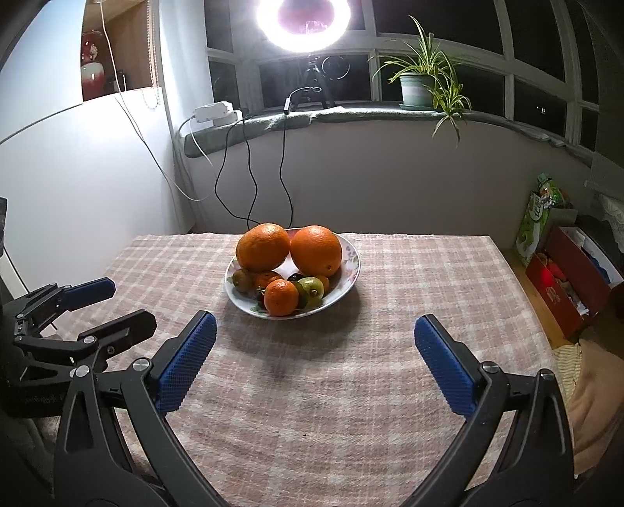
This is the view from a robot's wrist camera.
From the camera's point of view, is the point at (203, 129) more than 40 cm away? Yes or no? yes
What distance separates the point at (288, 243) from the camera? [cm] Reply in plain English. Roughly 30.8 cm.
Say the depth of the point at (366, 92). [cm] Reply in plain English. Approximately 112.3 cm.
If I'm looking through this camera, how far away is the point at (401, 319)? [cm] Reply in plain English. The camera is 25.7 cm from the point at (401, 319).
